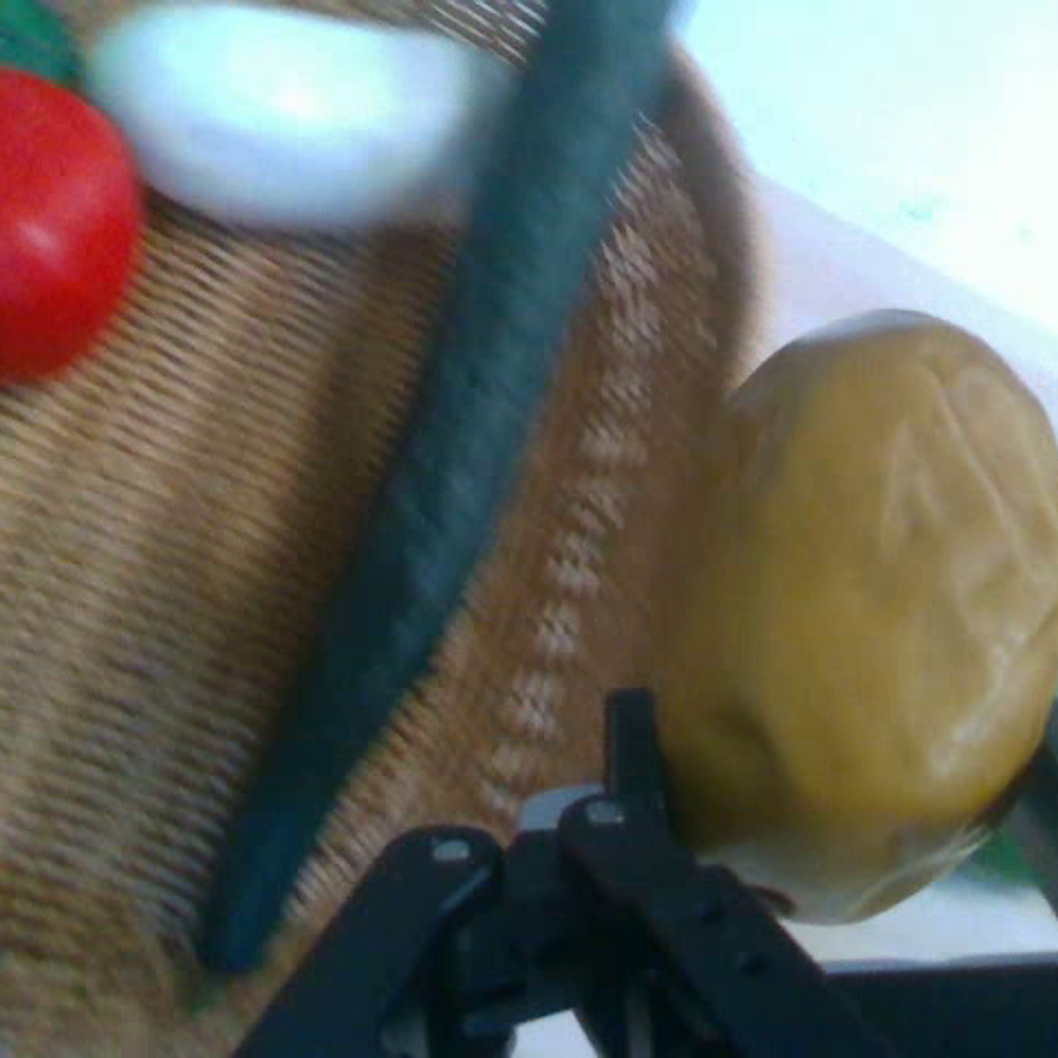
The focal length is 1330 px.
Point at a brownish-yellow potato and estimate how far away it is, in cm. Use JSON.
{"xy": [878, 594], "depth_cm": 14.5}
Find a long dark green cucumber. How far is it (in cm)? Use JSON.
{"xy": [459, 439], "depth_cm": 33.4}
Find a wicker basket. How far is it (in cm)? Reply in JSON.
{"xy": [73, 664], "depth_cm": 33.9}
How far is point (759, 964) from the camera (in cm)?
10.7
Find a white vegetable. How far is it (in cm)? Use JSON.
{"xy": [296, 109], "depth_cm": 35.2}
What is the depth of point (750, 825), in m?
0.149
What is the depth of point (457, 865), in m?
0.130
